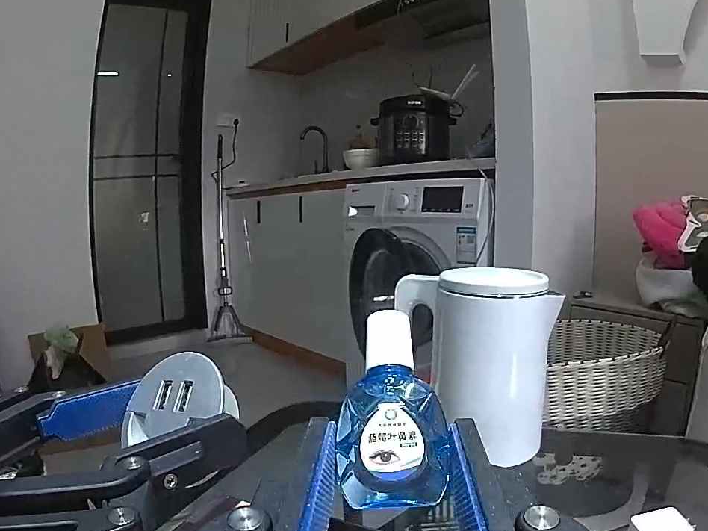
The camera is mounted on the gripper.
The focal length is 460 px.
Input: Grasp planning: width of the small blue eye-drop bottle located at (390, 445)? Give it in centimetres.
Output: 2.7 cm
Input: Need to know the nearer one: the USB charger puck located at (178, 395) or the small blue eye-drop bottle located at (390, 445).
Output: The small blue eye-drop bottle
